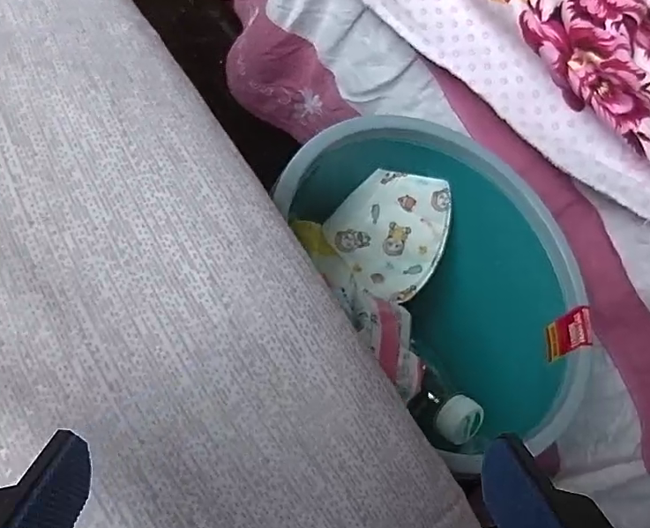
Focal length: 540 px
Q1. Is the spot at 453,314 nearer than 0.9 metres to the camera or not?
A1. Yes

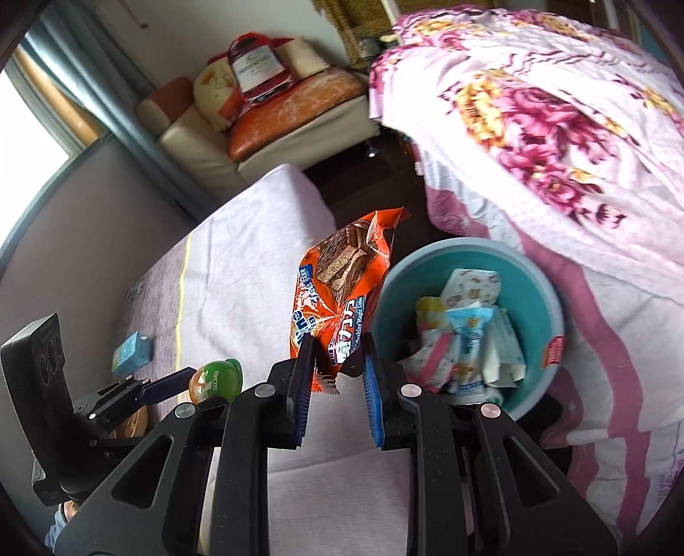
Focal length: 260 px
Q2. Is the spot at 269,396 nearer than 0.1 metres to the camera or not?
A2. Yes

